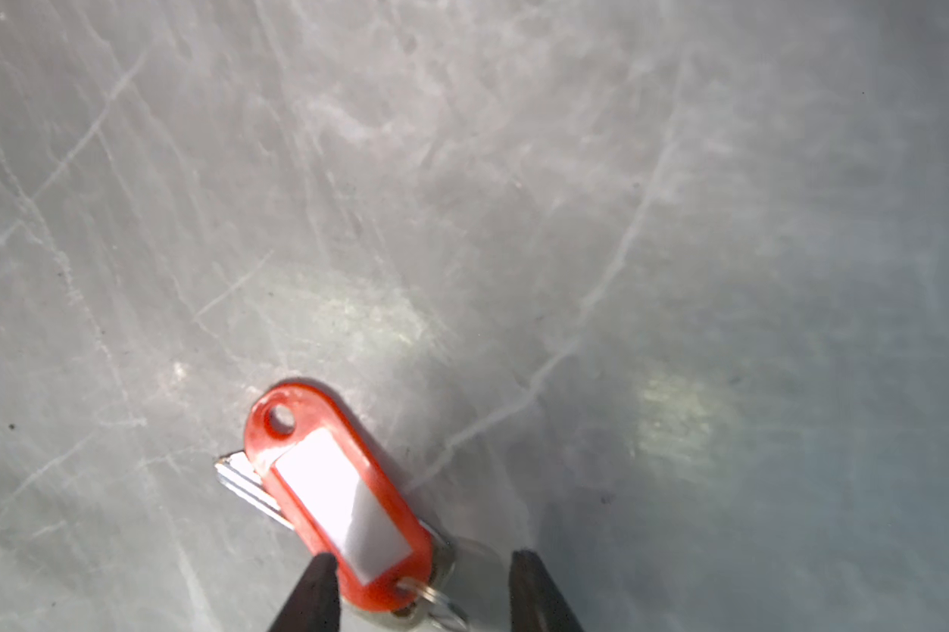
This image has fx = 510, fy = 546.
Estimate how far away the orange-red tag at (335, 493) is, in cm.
10.0
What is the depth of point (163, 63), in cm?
9.8
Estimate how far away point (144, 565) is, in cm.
11.6
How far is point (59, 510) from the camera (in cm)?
11.8
